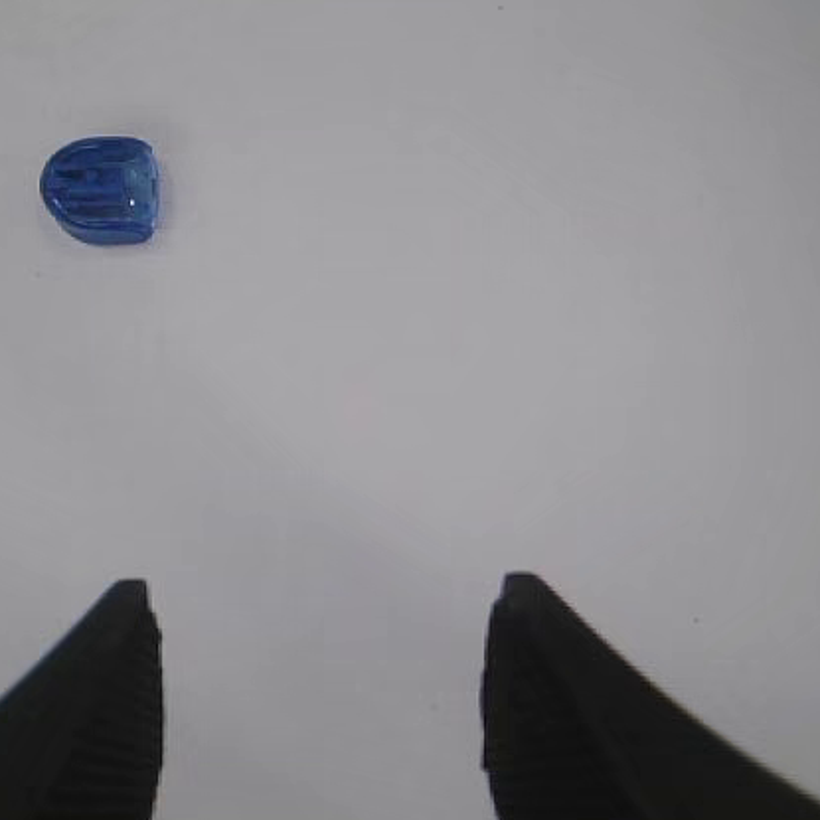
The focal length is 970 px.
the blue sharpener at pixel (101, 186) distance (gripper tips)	262 mm
